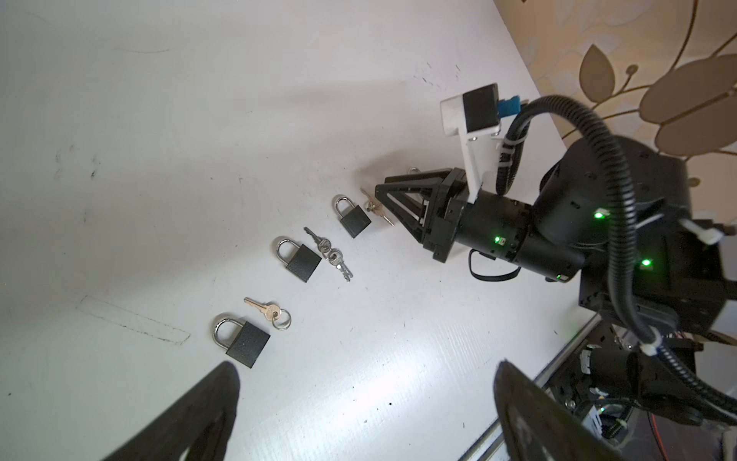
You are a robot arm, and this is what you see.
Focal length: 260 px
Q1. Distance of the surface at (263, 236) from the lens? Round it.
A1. approx. 11 inches

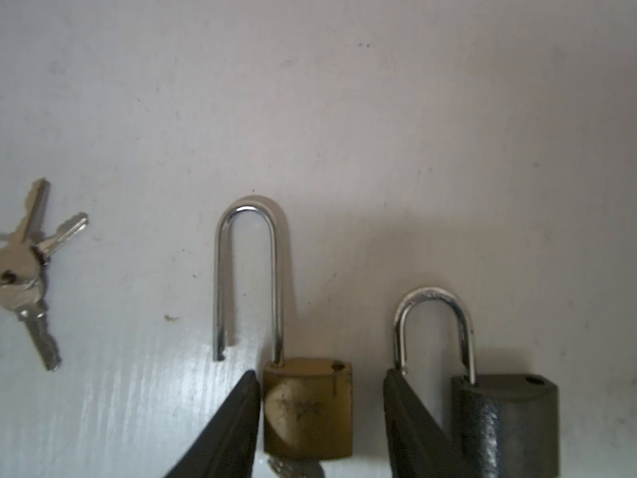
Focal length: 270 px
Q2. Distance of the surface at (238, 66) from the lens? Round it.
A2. approx. 4 inches

